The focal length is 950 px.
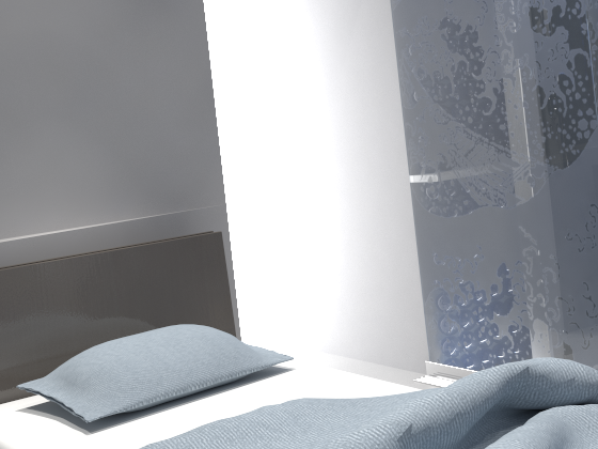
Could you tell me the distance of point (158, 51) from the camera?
3.50 m

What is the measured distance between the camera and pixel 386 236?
443 centimetres

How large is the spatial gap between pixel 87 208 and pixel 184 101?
1.86ft

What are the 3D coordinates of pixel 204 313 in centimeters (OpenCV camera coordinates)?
(-34, 31, 337)

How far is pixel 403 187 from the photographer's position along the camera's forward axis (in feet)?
14.1

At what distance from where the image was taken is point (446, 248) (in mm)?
4088

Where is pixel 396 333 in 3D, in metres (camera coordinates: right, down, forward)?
(0.45, 0.50, 4.48)

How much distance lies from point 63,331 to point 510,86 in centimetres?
190

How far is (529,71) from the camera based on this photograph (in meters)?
3.58

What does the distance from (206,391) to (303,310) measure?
228 centimetres

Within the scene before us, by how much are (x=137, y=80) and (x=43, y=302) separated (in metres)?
0.91

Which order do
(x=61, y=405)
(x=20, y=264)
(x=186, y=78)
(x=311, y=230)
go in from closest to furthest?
(x=61, y=405)
(x=20, y=264)
(x=186, y=78)
(x=311, y=230)

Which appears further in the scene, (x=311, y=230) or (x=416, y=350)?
(x=311, y=230)

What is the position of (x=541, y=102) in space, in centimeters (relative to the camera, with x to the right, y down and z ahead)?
(91, -46, 355)

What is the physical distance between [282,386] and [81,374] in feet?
1.88

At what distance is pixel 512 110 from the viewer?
3.68 metres

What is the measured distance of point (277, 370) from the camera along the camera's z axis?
9.76 feet

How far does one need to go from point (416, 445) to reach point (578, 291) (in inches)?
73.6

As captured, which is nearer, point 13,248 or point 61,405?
point 61,405

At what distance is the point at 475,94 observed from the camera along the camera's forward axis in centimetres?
382

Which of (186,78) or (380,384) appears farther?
(186,78)

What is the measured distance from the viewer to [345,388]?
2.69 m

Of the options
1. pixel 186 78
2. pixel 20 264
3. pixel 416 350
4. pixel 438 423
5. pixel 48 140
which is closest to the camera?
pixel 438 423
